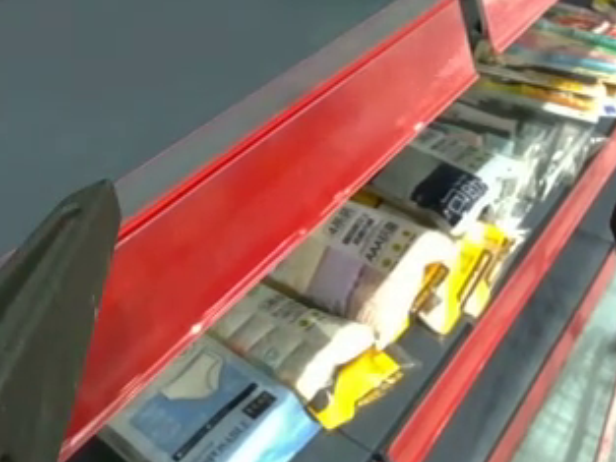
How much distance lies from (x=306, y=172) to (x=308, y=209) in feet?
0.041

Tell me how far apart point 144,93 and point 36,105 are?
0.036 m

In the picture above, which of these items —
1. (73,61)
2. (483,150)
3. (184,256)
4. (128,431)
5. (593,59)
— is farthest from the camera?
(593,59)

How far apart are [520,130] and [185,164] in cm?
71.3

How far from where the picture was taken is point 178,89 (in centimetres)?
21.9

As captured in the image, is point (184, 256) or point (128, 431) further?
point (128, 431)

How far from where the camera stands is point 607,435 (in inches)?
40.19

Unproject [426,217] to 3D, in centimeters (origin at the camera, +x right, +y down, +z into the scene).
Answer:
(12.5, -1.4, 68.7)

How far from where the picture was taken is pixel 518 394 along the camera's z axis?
1064mm

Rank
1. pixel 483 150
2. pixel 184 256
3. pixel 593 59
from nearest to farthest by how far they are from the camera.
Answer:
pixel 184 256, pixel 483 150, pixel 593 59

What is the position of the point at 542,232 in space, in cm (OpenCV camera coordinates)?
(27.8, 0.3, 77.2)

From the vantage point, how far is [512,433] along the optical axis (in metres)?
1.029

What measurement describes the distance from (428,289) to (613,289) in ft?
2.910

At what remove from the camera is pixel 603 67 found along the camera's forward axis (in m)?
0.993

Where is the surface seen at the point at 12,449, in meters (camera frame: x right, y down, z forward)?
(-0.039, 0.029, 0.088)

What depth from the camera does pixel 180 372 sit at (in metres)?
0.592

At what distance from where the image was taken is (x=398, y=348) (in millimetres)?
651

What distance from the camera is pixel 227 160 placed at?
196mm

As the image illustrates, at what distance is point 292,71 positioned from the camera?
0.216m

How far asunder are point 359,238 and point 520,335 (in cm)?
58.5

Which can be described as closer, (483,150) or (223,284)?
(223,284)

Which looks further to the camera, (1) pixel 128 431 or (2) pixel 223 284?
(1) pixel 128 431

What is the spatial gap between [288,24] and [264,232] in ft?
0.300
